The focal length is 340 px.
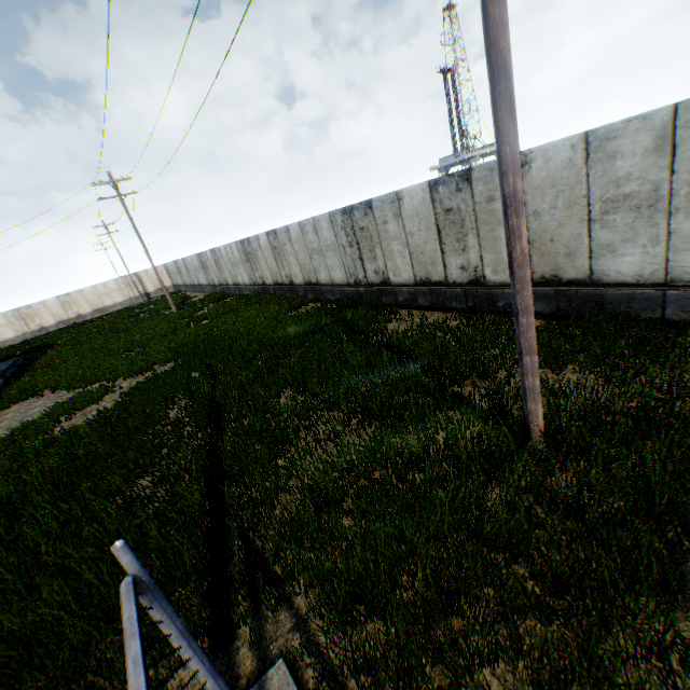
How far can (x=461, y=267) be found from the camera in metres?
9.56

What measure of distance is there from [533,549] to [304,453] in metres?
3.69

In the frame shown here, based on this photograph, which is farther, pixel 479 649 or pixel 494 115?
pixel 494 115

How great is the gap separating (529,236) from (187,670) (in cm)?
921

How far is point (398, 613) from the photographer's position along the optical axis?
3152 millimetres

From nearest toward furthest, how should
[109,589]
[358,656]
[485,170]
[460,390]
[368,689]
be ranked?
[368,689] → [358,656] → [109,589] → [460,390] → [485,170]

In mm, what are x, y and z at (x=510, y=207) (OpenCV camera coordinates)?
(1710, -1420, 3564)

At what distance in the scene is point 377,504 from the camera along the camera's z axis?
4.26 meters

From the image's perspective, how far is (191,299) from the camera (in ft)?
107

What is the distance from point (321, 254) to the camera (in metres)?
14.8

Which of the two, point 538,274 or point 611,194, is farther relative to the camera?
point 538,274

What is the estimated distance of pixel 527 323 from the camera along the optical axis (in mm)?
4000

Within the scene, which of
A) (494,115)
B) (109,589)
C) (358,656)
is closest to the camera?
(358,656)

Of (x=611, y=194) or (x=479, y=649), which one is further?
(x=611, y=194)

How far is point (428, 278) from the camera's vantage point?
10.7 metres

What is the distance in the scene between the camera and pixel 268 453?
244 inches

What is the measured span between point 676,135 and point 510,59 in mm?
4440

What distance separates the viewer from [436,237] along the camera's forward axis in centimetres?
980

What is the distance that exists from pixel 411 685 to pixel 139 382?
12466 millimetres

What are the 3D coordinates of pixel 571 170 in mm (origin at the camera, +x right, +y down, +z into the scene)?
(4389, -3367, 6672)

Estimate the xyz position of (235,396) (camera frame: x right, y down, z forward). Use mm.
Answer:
(-2765, 1294, 8719)

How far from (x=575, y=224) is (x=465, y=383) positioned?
3.95 meters

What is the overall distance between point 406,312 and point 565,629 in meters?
9.52
